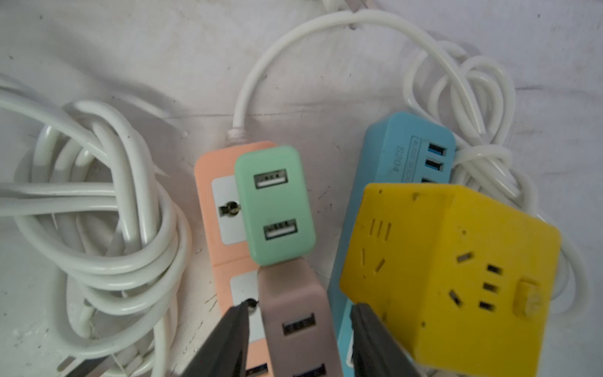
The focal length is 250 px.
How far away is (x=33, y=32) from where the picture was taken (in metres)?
0.141

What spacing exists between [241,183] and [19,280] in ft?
0.506

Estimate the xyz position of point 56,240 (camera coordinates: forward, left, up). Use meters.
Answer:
(0.121, 0.120, -0.024)

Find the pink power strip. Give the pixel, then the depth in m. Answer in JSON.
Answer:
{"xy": [203, 205], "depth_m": 0.132}

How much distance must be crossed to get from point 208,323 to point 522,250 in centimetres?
16.8

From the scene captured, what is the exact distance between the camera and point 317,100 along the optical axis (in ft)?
0.581

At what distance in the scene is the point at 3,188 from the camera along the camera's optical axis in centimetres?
11.5

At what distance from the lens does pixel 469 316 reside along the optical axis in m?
0.091

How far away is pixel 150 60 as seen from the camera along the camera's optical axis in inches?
6.08

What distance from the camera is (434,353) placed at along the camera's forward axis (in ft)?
0.288

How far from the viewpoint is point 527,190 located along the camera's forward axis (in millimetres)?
172

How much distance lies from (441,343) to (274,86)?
0.157 metres

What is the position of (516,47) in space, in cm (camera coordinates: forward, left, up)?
(21.4, -18.6, 11.4)

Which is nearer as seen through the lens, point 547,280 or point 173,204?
point 547,280

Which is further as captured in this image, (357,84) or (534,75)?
(534,75)

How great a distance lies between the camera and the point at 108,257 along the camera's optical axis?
4.89 inches

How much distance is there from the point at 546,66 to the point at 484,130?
11.8 centimetres

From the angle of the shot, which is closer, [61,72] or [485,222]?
[485,222]
